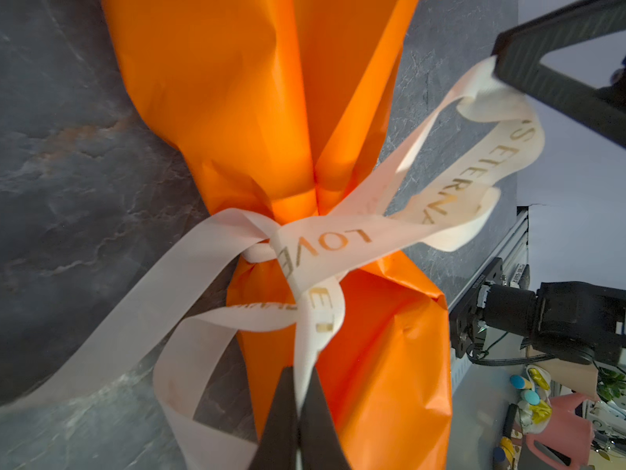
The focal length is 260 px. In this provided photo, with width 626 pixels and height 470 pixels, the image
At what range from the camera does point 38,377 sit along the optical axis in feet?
0.324

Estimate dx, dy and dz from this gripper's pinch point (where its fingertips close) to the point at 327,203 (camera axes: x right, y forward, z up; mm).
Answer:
(14, 24, 63)

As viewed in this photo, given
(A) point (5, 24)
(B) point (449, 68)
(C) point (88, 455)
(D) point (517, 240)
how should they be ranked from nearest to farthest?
(A) point (5, 24)
(C) point (88, 455)
(B) point (449, 68)
(D) point (517, 240)

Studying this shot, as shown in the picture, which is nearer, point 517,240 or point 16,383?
point 16,383

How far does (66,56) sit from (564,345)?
0.501m

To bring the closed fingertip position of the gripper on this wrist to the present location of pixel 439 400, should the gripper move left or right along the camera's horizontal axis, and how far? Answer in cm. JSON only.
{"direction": "right", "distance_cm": 6.9}

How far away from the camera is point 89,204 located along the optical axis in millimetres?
105

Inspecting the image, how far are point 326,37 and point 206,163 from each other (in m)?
0.055

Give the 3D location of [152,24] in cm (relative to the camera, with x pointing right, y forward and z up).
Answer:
(-5.0, 7.8, 6.2)

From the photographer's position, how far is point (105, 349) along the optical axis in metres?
0.113

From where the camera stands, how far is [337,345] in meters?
0.133

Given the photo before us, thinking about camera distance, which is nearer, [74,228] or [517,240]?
[74,228]

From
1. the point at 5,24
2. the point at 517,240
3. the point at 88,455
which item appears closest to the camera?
the point at 5,24

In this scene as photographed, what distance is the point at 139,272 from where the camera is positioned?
0.120m

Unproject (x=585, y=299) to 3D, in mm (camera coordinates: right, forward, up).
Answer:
(317, 336, -71)

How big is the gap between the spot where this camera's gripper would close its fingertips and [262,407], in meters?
0.047

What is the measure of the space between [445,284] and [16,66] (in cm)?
40.2

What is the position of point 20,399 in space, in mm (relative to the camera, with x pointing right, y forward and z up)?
(-115, 96, -60)

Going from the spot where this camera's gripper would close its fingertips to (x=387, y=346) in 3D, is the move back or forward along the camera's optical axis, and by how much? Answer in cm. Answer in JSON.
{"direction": "forward", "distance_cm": 3.6}

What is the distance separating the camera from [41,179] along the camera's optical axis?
9.4cm

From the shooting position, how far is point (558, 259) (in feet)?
2.094

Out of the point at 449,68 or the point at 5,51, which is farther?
the point at 449,68

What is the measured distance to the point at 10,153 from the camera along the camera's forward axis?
88 millimetres

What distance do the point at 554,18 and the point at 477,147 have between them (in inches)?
1.95

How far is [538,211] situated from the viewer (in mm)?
619

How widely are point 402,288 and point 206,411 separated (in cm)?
12.8
